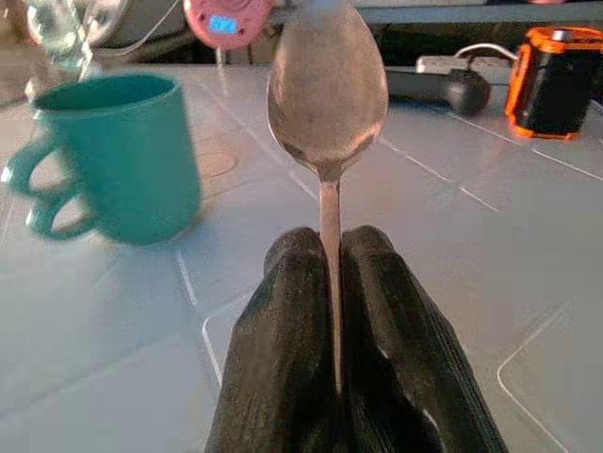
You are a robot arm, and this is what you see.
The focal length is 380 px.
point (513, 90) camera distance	38 cm.
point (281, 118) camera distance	12 cm.
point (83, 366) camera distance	18 cm.
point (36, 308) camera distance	21 cm.
